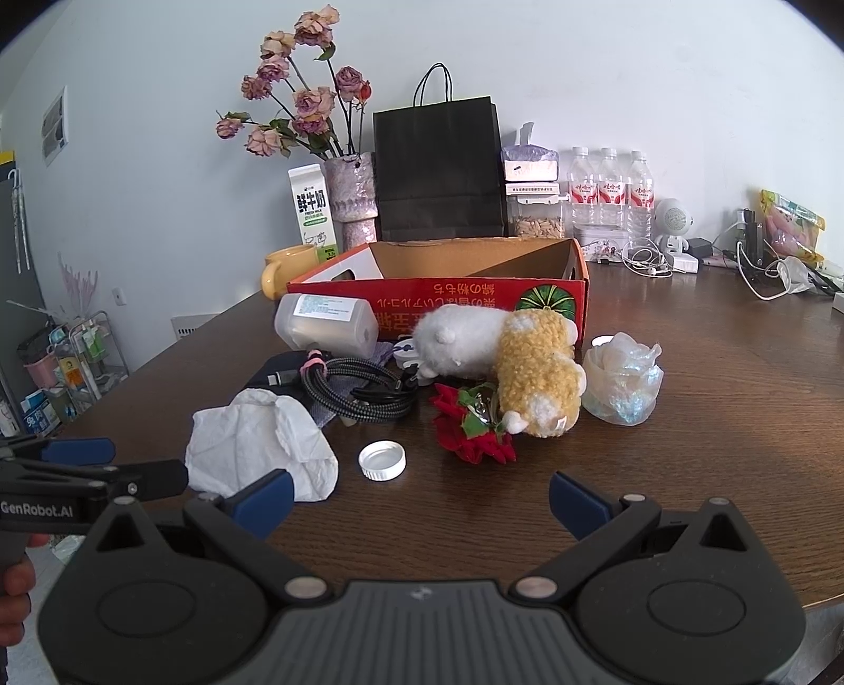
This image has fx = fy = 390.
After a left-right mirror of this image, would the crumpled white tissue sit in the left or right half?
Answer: Right
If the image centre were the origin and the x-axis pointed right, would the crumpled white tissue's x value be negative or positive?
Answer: Negative
